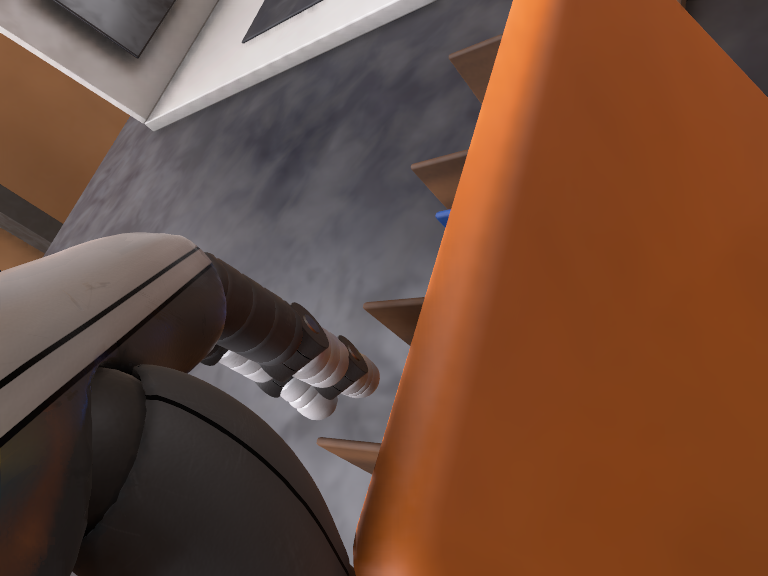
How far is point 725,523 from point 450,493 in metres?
0.07

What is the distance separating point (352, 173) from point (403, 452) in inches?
13.34

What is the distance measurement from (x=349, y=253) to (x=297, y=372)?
0.664 feet

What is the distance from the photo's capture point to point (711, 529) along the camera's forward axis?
12.1 centimetres

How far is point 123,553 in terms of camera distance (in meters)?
0.08

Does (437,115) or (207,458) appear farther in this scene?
(437,115)

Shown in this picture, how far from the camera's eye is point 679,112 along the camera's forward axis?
0.15 metres

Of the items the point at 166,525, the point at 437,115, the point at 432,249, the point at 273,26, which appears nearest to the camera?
the point at 166,525

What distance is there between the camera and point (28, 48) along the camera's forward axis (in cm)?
67.0

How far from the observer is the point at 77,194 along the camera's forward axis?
208.4cm

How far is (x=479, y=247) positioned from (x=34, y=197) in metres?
2.19

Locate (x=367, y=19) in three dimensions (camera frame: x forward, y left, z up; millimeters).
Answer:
(508, 13, 214)

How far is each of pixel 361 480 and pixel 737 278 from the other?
181mm

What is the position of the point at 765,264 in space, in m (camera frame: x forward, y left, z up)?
(0.157, -0.094, 0.006)

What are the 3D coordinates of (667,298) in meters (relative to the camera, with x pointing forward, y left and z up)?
(0.131, -0.058, -0.002)

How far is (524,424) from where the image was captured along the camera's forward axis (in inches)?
3.98

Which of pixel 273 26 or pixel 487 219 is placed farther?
pixel 273 26

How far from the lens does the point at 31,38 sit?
0.67 metres

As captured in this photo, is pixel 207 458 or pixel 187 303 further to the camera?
pixel 187 303

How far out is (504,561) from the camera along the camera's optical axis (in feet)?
0.30

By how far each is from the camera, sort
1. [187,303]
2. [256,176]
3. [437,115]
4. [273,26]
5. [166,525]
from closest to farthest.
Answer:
[166,525] < [187,303] < [437,115] < [256,176] < [273,26]

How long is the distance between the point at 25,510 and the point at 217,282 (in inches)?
2.71

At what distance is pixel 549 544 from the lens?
0.10 m
